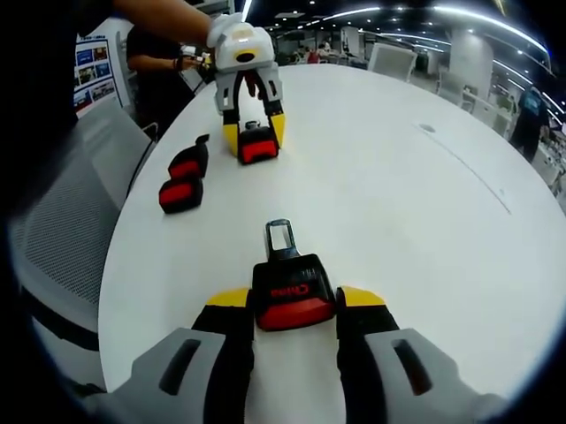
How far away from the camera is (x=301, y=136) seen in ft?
0.971

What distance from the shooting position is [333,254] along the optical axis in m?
0.151

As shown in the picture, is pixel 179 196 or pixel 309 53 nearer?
pixel 179 196

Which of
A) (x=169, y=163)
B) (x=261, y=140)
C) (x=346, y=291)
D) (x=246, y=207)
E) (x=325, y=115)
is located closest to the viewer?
(x=346, y=291)

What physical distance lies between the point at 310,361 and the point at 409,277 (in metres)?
0.103

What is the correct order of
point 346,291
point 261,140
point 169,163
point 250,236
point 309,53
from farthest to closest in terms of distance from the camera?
point 309,53, point 169,163, point 261,140, point 250,236, point 346,291

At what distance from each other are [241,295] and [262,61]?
0.260 m

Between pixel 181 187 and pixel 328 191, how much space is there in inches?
6.53

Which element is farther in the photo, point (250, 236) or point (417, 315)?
point (250, 236)

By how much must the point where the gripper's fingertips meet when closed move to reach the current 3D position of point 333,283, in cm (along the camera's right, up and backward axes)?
(3.1, 0.3, -0.9)

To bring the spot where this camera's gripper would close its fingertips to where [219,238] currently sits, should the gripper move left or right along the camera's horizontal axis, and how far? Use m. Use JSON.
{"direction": "left", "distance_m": 0.072}

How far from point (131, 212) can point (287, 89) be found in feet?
1.997

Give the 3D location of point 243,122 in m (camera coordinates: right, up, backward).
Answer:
(-0.101, 0.188, -0.374)

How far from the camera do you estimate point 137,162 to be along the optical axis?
308mm

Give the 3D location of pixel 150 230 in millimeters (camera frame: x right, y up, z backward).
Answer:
(-174, -30, -187)

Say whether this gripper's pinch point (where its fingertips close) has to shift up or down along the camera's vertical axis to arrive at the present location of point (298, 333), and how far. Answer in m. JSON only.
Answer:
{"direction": "down", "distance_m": 0.028}

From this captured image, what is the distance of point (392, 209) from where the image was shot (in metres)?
0.176

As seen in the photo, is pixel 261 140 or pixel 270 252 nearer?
pixel 270 252

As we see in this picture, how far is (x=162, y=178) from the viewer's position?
0.263 m

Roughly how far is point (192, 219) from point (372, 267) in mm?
192

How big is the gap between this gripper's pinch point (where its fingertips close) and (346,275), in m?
0.044

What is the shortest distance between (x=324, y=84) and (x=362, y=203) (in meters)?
0.644

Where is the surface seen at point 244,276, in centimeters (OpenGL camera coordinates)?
(-3.7, -5.7, -14.5)

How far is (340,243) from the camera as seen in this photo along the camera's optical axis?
0.158m

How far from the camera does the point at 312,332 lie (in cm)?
11.0

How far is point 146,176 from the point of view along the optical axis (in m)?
0.282

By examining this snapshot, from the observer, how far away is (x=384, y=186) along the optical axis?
0.656 ft
